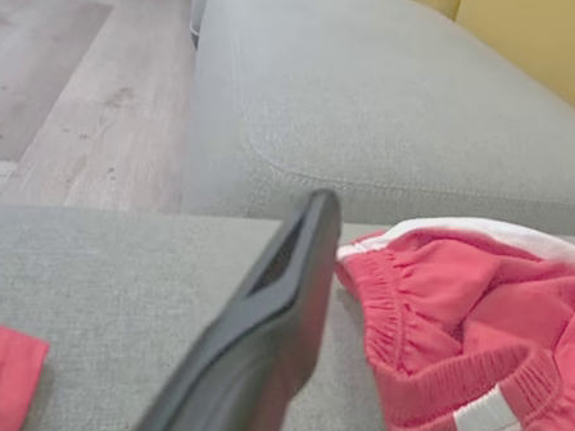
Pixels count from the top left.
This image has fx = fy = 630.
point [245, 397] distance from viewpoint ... 73 mm
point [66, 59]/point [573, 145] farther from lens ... point [66, 59]
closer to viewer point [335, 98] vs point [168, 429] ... point [168, 429]
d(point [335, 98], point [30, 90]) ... 993 mm
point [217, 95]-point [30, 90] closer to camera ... point [217, 95]
